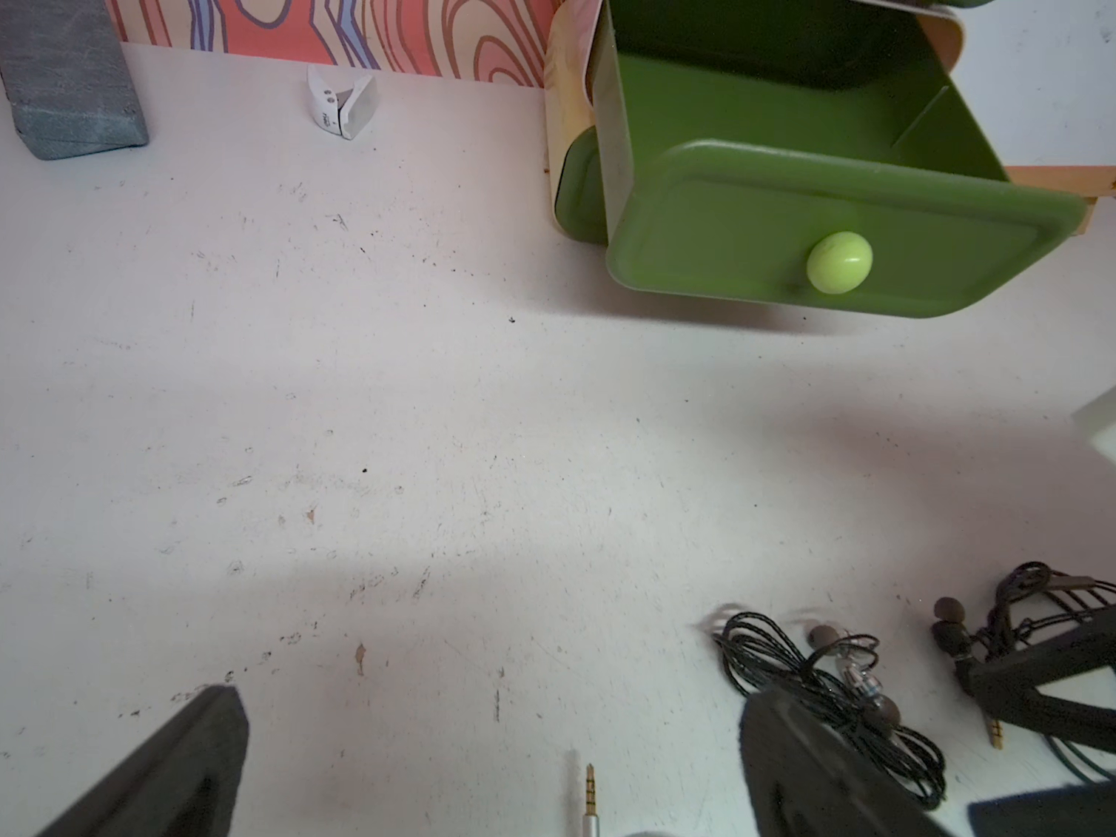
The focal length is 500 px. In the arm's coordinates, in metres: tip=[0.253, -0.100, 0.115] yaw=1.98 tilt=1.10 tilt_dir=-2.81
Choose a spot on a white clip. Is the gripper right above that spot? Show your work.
White clip: pixel (341, 104)
Where the gripper would land: (460, 765)
Error right in the image ≈ -0.111 m
Error up in the image ≈ 0.392 m
Image right, in the arm's axes = (cos(yaw), sin(yaw)) = (cos(1.98), sin(1.98)) = (-0.398, 0.917)
Image up, in the arm's axes = (-sin(yaw), cos(yaw)) = (-0.917, -0.398)
Move = error right · image right + error up · image up = -0.111 · (-0.398, 0.917) + 0.392 · (-0.917, -0.398) = (-0.315, -0.258) m
Target = tip + move = (0.253, -0.100) + (-0.315, -0.258) = (-0.062, -0.358) m
Length of the move = √((-0.315)² + (-0.258)²) = 0.407 m
Lined up (within 0.02 m)? 0.407 ≥ 0.02, so no
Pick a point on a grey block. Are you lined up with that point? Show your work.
Grey block: pixel (67, 83)
Where the gripper would land: (460, 765)
Error right in the image ≈ -0.270 m
Error up in the image ≈ 0.340 m
Image right, in the arm's axes = (cos(yaw), sin(yaw)) = (cos(1.98), sin(1.98)) = (-0.398, 0.917)
Image up, in the arm's axes = (-sin(yaw), cos(yaw)) = (-0.917, -0.398)
Move = error right · image right + error up · image up = -0.270 · (-0.398, 0.917) + 0.340 · (-0.917, -0.398) = (-0.204, -0.383) m
Target = tip + move = (0.253, -0.100) + (-0.204, -0.383) = (0.049, -0.483) m
Length of the move = √((-0.204)² + (-0.383)²) = 0.434 m
Lined up (within 0.02 m)? 0.434 ≥ 0.02, so no
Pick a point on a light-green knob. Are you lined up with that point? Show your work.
Light-green knob: pixel (839, 263)
Where the gripper would land: (460, 765)
Error right in the image ≈ 0.144 m
Error up in the image ≈ 0.163 m
Image right, in the arm's axes = (cos(yaw), sin(yaw)) = (cos(1.98), sin(1.98)) = (-0.398, 0.917)
Image up, in the arm's axes = (-sin(yaw), cos(yaw)) = (-0.917, -0.398)
Move = error right · image right + error up · image up = 0.144 · (-0.398, 0.917) + 0.163 · (-0.917, -0.398) = (-0.207, 0.067) m
Target = tip + move = (0.253, -0.100) + (-0.207, 0.067) = (0.046, -0.033) m
Length of the move = √((-0.207)² + 0.067²) = 0.218 m
Lined up (within 0.02 m)? 0.218 ≥ 0.02, so no
